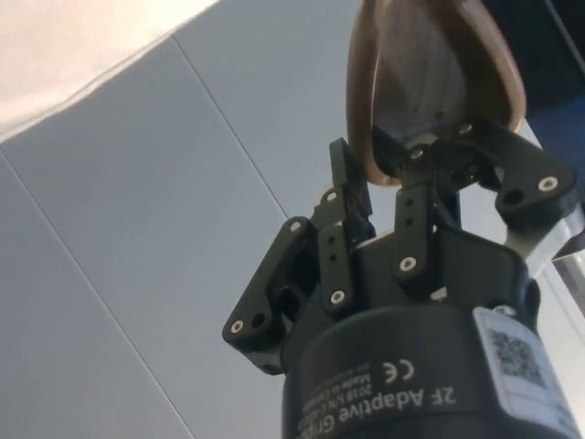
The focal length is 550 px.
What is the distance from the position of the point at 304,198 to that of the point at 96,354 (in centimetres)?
53.5

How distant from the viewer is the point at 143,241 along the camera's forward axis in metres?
1.12

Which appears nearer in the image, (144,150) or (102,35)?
(102,35)

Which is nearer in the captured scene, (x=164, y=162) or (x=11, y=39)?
(x=11, y=39)

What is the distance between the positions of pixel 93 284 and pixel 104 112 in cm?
33.9

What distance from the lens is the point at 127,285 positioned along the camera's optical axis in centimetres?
113.1

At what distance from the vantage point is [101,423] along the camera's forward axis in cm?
116.8

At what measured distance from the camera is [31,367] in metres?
1.12

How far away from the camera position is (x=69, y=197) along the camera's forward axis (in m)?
1.08

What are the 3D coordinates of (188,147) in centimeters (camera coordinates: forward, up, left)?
(111.4, 16.4, 21.1)

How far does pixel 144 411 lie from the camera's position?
3.876 feet

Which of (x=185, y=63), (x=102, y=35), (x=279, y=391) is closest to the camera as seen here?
(x=102, y=35)

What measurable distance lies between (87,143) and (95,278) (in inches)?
10.51

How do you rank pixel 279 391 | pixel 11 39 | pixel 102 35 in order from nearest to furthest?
pixel 11 39, pixel 102 35, pixel 279 391

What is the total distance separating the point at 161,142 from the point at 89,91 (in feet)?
2.04

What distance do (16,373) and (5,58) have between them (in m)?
0.94

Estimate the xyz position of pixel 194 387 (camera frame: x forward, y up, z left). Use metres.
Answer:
(1.193, -0.337, 0.214)

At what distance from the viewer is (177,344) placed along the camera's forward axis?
117.2cm

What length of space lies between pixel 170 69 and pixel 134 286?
437 millimetres

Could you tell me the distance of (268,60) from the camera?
3.681ft

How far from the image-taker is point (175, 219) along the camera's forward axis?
1.13 metres

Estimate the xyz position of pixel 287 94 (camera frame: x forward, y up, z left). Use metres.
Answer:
(1.140, 0.276, 0.014)

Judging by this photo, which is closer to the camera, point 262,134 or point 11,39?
point 11,39
